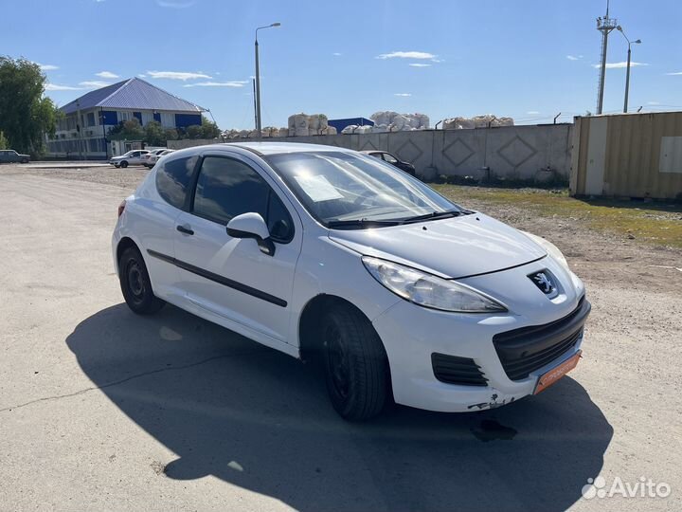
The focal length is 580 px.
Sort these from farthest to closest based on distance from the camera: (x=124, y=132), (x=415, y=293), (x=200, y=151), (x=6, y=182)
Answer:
(x=124, y=132)
(x=6, y=182)
(x=200, y=151)
(x=415, y=293)

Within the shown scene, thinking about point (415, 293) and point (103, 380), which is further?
point (103, 380)

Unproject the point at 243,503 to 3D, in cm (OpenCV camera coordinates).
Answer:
(-47, 120, 278)

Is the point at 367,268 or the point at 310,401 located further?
the point at 310,401

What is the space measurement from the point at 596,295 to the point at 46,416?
17.5ft

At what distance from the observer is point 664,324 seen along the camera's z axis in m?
5.25

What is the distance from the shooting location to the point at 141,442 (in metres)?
3.34

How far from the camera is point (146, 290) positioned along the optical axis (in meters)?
5.29

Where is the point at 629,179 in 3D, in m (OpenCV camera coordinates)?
(7.91, -2.09, 15.79)

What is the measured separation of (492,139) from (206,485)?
23.8 m

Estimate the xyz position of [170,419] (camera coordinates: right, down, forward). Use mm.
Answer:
(-1064, 1023, 3604)

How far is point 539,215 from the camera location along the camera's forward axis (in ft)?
43.6

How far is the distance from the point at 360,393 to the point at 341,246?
866 mm

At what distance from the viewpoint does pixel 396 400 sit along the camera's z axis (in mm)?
3240

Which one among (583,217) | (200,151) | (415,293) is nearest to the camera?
(415,293)

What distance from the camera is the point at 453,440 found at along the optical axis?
3.37m

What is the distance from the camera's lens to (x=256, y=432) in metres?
3.44

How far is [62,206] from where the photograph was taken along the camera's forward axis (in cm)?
1522

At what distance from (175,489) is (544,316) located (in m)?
2.15

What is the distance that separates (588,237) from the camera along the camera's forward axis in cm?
1017

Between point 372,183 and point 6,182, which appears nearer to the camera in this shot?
point 372,183

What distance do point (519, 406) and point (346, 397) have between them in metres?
1.17

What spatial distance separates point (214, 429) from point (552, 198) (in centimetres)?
1569
